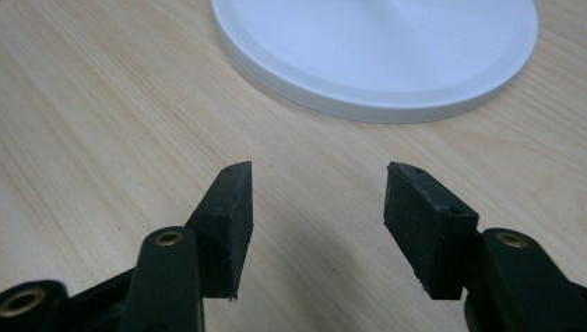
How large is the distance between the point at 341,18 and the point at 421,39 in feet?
0.159

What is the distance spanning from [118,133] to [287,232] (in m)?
0.098

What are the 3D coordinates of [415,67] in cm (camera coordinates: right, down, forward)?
(6.7, -5.4, 16.6)

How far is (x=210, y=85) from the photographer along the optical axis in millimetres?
167

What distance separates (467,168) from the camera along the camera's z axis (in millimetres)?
149

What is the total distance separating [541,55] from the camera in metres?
0.191

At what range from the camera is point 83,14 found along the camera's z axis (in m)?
0.191

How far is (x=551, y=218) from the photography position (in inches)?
5.46

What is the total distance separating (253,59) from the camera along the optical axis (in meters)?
0.162

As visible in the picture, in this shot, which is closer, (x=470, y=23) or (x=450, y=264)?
(x=450, y=264)

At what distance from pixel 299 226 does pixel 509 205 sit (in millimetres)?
99

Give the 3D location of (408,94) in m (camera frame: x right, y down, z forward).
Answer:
(0.059, -0.037, 0.155)

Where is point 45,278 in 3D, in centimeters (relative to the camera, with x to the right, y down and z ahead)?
(-9.7, 4.4, 11.8)

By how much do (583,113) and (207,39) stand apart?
221 millimetres

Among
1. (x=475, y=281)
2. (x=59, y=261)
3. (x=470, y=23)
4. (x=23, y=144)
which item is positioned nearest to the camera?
(x=475, y=281)

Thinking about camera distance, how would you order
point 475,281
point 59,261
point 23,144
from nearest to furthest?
point 475,281, point 59,261, point 23,144

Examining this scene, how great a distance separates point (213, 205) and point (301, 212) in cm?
6.7

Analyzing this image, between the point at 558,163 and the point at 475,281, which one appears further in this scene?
the point at 558,163

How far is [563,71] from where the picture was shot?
185 mm

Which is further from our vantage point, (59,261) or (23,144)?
(23,144)

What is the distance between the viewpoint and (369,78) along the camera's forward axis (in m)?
0.160

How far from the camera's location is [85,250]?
0.124 metres

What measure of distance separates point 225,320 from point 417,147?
0.388 ft
